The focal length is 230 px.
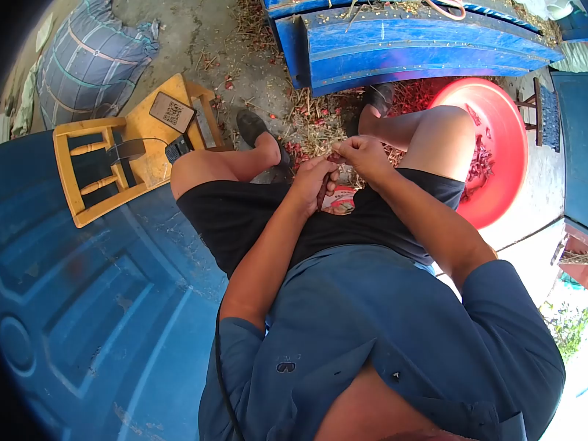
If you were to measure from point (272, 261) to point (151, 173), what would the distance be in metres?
0.505

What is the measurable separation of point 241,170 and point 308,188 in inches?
7.93

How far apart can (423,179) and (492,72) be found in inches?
23.19

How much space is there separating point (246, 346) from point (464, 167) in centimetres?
49.6

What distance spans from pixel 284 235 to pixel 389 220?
0.214 meters

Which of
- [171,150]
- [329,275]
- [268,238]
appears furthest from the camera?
[171,150]

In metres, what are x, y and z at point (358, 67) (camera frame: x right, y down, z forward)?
(0.126, -0.329, 0.387)

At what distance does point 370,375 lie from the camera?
7.38 inches

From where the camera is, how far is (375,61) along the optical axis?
1.220 ft

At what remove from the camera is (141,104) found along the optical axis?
1.698 feet

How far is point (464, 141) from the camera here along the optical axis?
0.323 meters

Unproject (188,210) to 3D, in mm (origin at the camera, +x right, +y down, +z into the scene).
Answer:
(-206, -19, 407)

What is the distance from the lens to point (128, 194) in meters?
0.532

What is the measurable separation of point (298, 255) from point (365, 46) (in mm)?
423

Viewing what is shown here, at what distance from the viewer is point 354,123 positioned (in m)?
0.791

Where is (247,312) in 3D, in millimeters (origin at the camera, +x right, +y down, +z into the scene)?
(-80, 152, 351)

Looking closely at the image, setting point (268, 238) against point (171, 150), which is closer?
point (268, 238)

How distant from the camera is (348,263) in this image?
0.356 meters

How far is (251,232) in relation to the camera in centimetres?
45.3

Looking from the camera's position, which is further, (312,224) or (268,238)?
(312,224)

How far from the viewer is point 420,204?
1.089 feet

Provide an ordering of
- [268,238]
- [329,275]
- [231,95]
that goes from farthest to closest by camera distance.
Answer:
[231,95] → [268,238] → [329,275]

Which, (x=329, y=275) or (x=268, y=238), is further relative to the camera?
(x=268, y=238)
